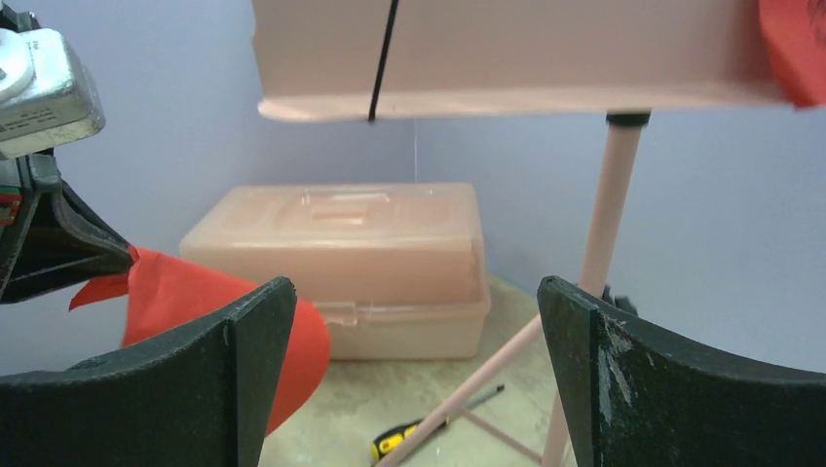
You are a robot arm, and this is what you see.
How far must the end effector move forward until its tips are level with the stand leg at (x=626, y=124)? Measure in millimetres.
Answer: Approximately 120 mm.
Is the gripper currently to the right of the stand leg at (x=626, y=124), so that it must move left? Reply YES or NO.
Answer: NO.
